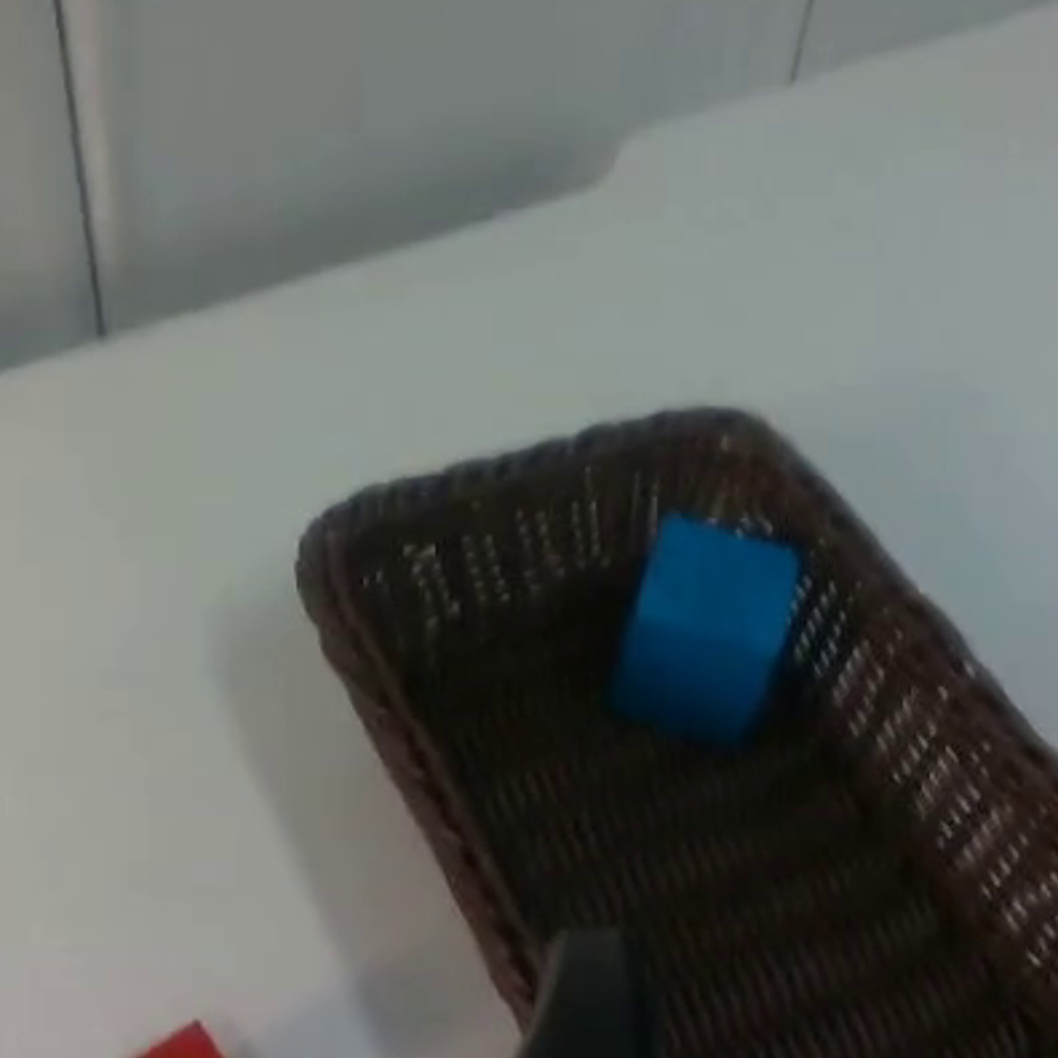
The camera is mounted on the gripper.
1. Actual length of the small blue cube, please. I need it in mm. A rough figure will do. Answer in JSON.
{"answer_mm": 71}
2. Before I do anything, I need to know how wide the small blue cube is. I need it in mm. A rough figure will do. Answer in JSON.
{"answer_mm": 48}
